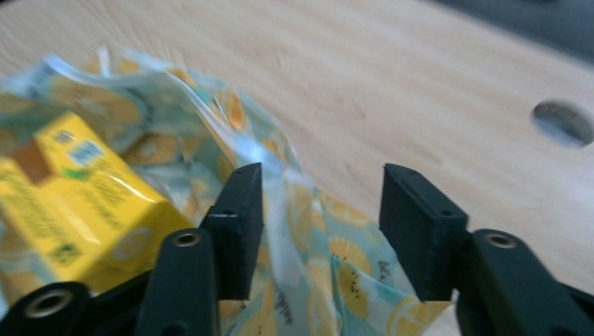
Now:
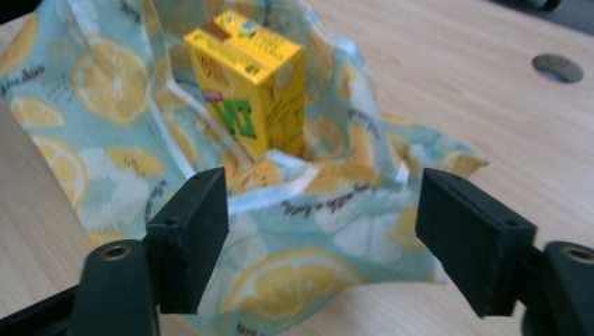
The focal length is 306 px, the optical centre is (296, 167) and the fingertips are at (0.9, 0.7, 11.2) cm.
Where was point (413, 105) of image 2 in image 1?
[378, 182]
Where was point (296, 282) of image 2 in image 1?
out of view
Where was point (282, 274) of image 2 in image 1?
out of view
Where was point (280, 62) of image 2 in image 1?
[118, 233]
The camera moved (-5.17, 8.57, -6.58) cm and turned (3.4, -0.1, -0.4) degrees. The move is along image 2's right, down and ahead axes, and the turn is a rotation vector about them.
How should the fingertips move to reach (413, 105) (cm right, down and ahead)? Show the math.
Match in image 1: (378, 182)
Lens distortion: small
Corrected for the turn = (378, 182) rotated by (-3.4, 0.1, 0.4) degrees = (379, 201)
Disparity in y = 201 − 105 = 96 px
Pixels from centre = 201 − 167 = 34 px
Depth = (focal length × move down − pixels from centre × move ahead) ÷ disparity = (306 × 8.57 − 34 × (-6.58)) ÷ 96 = (2622.42 − (-223.72)) ÷ 96 = 2846.14 ÷ 96 = 29.6 cm
Right of the camera = (x − centre x) × depth ÷ focal length = (413 − 296) × 29.6 ÷ 306 = 11.3 cm
Down from the camera = (y − centre y) × depth ÷ focal length = (105 − 167) × 29.6 ÷ 306 = -6.0 cm
From the fingertips = (right, down, depth) − fingertips = (11.3, -6.0, 29.6) − (0.9, 0.7, 11.2) = (10.4, -6.7, 18.4) cm
If I closed now, would that point be between the fingertips? no
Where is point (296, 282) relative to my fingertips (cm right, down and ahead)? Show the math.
Match in image 1: out of view, so can't triangulate
Estimated depth ≈ 14.1 cm
Right of the camera = (x − centre x) × depth ÷ focal length = (296 − 296) × 14.1 ÷ 306 = 0.0 cm
Down from the camera = (y − centre y) × depth ÷ focal length = (282 − 167) × 14.1 ÷ 306 = 5.3 cm
From the fingertips = (right, down, depth) − fingertips = (0.0, 5.3, 14.1) − (0.9, 0.7, 11.2) = (-0.9, 4.6, 2.9) cm
If I closed now, would that point be between the fingertips? no
